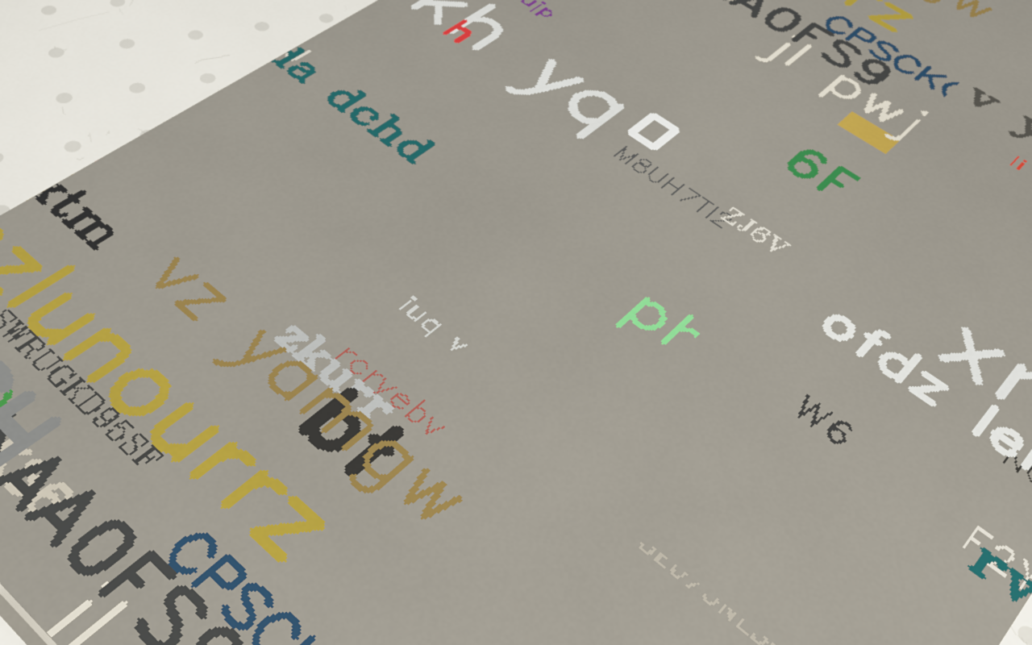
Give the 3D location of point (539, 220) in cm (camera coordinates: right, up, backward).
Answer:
(0.4, 1.8, -20.6)

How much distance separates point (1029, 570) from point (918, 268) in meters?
0.058

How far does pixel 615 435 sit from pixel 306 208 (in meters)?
0.067

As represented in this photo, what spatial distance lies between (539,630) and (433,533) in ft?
0.067

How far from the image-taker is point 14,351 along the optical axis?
178mm

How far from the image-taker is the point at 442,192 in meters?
0.207

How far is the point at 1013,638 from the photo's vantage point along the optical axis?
0.197 m

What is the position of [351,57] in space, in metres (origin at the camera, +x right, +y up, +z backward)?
(-0.032, 0.051, -0.227)

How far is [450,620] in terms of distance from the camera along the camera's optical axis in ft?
0.521

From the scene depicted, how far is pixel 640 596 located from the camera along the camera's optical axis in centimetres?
16.4

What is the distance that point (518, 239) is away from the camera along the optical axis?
202 millimetres

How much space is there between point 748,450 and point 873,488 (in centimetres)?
2.0

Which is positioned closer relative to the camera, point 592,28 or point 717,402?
point 717,402

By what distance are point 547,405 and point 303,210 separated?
56 mm

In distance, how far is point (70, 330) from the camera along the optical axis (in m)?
0.181

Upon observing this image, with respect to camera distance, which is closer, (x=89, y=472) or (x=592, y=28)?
(x=89, y=472)

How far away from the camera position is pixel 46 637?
0.174 m

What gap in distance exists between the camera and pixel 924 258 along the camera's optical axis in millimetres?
210

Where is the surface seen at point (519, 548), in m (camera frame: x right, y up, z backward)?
(0.001, -0.032, -0.166)

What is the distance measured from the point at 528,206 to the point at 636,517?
0.205 feet

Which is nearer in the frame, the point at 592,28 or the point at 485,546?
the point at 485,546
